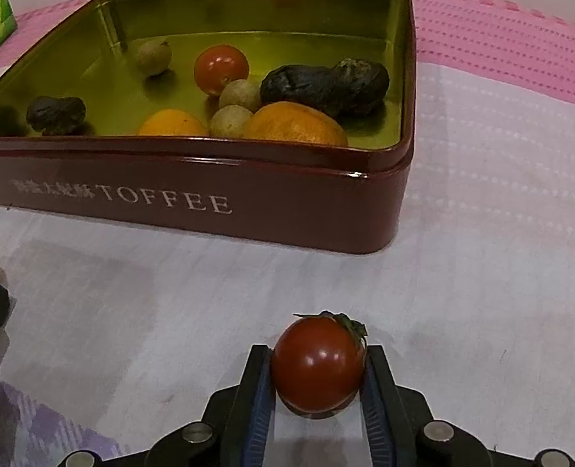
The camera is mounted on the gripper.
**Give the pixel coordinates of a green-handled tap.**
Not in frame

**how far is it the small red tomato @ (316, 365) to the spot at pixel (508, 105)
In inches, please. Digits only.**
7.6

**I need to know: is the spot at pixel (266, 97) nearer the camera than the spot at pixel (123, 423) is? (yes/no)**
No

